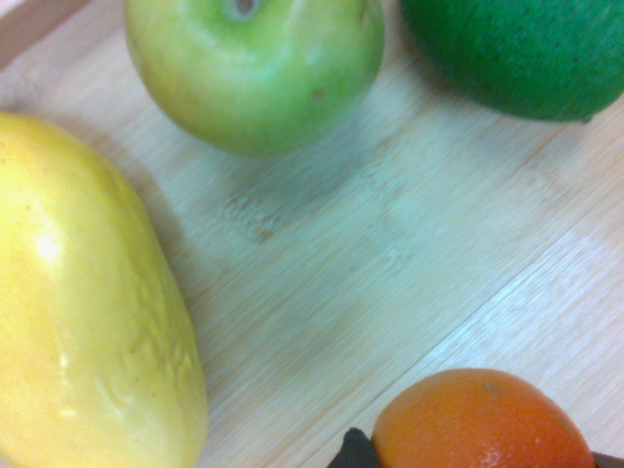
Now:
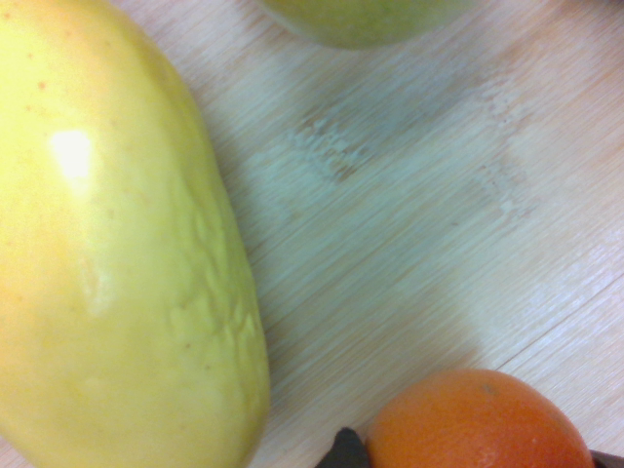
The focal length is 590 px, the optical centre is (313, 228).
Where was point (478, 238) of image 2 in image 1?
[372, 279]
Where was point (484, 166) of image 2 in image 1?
[371, 224]
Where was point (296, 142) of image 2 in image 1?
[226, 216]
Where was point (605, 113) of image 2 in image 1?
[461, 178]
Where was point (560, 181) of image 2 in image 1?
[431, 232]
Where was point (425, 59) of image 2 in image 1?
[319, 148]
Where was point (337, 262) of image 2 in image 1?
[265, 306]
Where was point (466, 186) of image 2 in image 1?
[359, 240]
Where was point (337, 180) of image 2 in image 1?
[259, 242]
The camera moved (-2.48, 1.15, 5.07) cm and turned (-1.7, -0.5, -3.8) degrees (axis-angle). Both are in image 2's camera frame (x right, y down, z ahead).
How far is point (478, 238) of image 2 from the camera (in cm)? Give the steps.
Same point in image 1: (372, 279)
Lens distortion: small
Without the rotation = (372, 279) rotated by (1.7, 0.5, 3.8) degrees = (374, 265)
Shift in x = 374 - 478 = -104 px
Pixels from centre = 374 - 313 = 61 px
Depth = (focal length * move right - pixels from centre * move ahead) / shift = (590 * (-2.48) - 61 * 5.07) / (-104) = (-1463.2 - 309.27) / (-104) = -1772.47 / (-104) = 17.0 cm
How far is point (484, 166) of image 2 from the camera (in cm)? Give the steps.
Same point in image 1: (371, 224)
Lens distortion: small
Without the rotation = (371, 224) rotated by (1.7, 0.5, 3.8) degrees = (377, 211)
Shift in x = 377 - 484 = -107 px
Pixels from centre = 377 - 313 = 64 px
Depth = (focal length * move right - pixels from centre * move ahead) / shift = (590 * (-2.48) - 64 * 5.07) / (-107) = (-1463.2 - 324.48) / (-107) = -1787.68 / (-107) = 16.7 cm
